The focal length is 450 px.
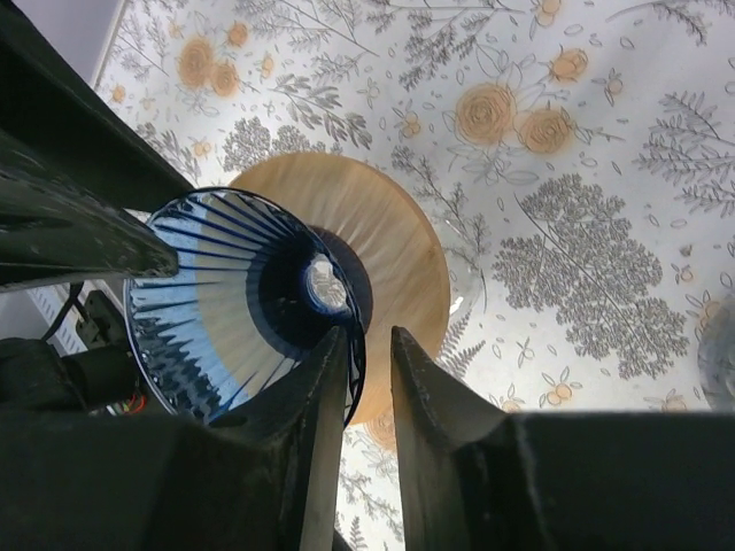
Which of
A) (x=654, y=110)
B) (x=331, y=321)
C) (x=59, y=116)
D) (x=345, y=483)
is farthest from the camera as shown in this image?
(x=345, y=483)

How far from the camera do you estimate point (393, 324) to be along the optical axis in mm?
178

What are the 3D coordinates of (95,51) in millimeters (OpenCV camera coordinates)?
(-300, -249, 482)

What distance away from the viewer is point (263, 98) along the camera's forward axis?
1.244 feet

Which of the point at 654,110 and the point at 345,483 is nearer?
the point at 654,110

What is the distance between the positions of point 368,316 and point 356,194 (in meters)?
0.048

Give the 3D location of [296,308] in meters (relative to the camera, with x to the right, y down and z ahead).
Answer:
(-0.035, 0.013, 0.209)

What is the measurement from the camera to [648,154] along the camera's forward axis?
0.254m

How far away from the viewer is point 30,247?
13.1 centimetres

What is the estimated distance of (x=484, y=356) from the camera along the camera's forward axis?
31.1 centimetres

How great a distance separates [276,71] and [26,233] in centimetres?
29.1

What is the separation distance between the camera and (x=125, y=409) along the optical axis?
19.68 inches

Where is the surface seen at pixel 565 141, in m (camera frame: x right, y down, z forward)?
(0.118, -0.085, 0.273)

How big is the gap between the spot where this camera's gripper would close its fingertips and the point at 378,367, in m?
0.039

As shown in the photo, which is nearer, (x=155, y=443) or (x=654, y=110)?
(x=155, y=443)

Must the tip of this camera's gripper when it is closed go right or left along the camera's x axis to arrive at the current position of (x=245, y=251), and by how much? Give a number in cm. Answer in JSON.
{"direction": "left", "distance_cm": 5.0}

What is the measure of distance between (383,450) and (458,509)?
331mm

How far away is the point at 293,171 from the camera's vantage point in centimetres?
18.6

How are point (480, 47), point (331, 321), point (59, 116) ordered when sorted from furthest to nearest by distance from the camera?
point (480, 47) > point (331, 321) > point (59, 116)

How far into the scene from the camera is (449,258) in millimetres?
316

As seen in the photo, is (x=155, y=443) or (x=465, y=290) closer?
(x=155, y=443)

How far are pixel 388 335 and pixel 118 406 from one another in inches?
17.74

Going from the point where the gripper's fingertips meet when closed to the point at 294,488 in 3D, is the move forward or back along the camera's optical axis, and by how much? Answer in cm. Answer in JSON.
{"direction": "back", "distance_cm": 9.8}

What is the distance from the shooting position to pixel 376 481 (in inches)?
14.30

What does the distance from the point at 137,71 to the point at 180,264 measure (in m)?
0.391

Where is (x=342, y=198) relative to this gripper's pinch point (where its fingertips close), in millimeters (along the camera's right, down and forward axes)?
(-10, -52, 30)

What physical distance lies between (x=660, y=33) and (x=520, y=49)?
0.075 meters
